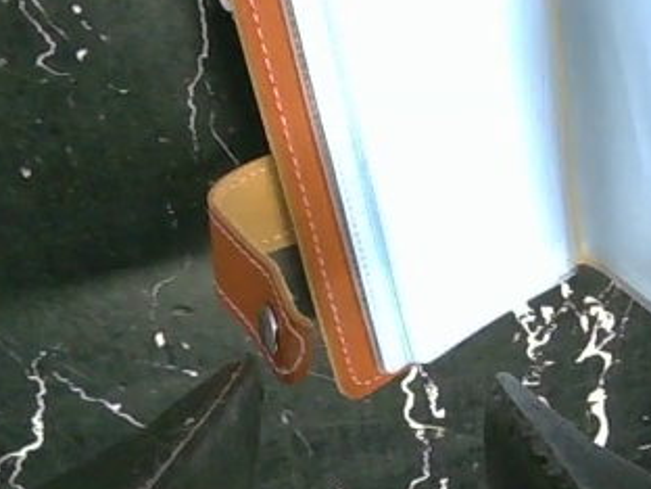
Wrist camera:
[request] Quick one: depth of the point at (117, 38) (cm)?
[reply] 18.1
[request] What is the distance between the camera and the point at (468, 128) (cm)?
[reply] 18.1
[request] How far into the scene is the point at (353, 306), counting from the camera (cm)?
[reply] 17.7
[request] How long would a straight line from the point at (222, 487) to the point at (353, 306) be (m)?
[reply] 0.066
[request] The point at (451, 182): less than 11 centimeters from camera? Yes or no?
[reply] no
